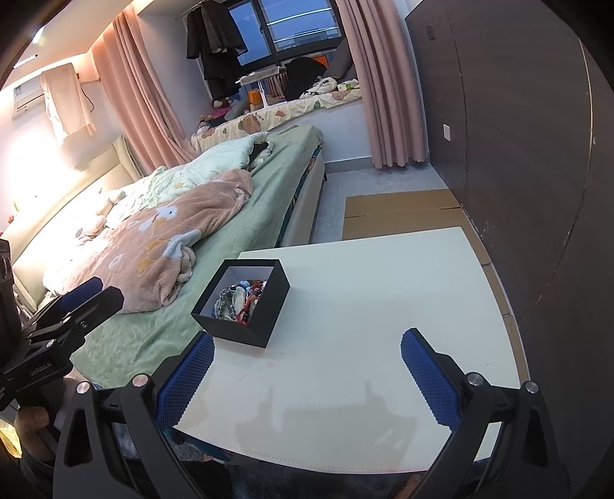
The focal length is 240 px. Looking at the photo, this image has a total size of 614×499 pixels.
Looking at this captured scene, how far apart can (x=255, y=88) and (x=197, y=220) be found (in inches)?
64.72

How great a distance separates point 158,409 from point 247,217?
2.043 ft

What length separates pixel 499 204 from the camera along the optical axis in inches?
26.38

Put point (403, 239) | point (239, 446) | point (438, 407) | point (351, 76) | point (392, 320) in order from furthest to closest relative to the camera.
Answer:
point (351, 76)
point (403, 239)
point (392, 320)
point (239, 446)
point (438, 407)

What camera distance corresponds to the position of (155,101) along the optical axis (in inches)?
55.52

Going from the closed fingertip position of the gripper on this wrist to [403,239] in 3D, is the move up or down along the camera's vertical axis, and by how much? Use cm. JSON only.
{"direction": "up", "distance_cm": 7.8}

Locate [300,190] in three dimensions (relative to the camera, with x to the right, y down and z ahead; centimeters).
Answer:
(-3.2, -33.9, 107.6)

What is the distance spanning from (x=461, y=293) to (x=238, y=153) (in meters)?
0.962

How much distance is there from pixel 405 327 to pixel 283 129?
1.808 m

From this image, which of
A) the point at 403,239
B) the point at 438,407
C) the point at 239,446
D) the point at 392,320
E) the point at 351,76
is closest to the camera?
the point at 438,407

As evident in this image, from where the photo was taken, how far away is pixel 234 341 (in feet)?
1.077

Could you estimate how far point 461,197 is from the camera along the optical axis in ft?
3.502

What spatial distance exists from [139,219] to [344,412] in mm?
1071

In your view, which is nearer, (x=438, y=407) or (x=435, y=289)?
(x=438, y=407)

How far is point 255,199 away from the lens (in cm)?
70.9

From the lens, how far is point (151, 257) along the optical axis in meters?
0.460

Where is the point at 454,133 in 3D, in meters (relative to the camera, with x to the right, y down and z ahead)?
(0.789, -0.692, 0.935)

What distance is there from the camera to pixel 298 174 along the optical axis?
1.010m

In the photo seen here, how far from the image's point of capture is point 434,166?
145.9 cm

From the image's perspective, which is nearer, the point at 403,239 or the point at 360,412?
the point at 360,412

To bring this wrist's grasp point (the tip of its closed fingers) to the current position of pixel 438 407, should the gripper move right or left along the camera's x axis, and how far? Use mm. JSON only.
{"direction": "right", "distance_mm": 48}

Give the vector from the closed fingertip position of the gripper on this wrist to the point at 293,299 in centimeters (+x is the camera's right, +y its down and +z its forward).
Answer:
(-2.2, 2.1, 23.4)

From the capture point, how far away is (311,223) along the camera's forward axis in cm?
112.2

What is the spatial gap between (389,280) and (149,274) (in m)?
0.478

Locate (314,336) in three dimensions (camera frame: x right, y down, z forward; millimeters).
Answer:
(10, 98, 306)

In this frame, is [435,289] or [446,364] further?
[435,289]

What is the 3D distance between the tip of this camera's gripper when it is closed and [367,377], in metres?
0.162
